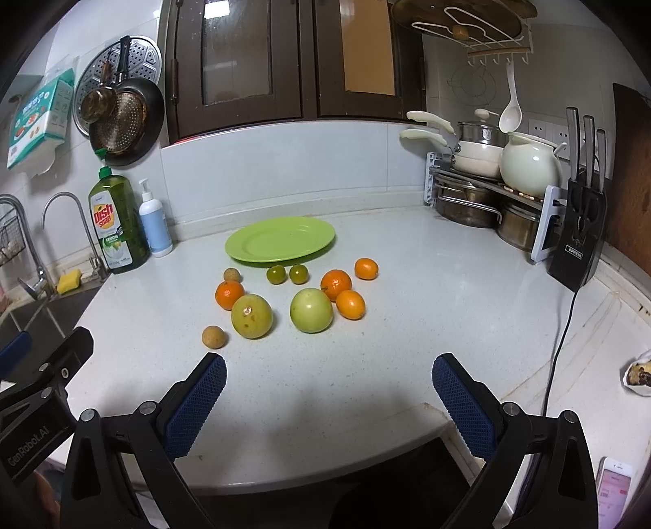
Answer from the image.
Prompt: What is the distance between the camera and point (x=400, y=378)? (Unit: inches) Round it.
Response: 9 inches.

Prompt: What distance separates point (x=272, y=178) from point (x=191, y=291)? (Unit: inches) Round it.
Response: 14 inches.

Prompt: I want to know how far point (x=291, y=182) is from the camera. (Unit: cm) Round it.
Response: 60 centimeters.

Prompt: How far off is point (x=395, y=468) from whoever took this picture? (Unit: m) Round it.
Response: 0.17 meters.

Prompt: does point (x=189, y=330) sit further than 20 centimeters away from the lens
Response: Yes.

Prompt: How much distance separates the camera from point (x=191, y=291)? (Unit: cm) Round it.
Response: 37 centimeters.

